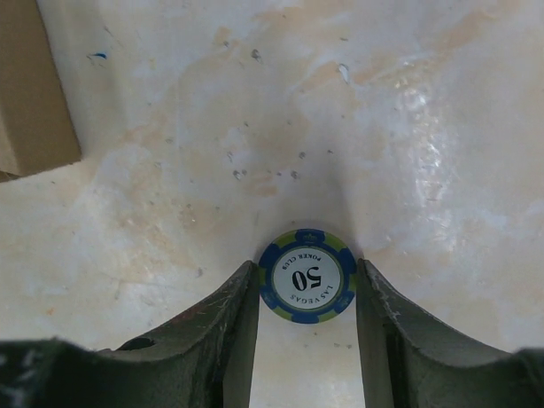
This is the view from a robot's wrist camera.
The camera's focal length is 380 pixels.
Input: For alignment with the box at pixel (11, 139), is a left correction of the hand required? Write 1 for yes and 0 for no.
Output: 1
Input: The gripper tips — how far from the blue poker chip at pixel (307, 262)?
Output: Roughly 0.4 centimetres
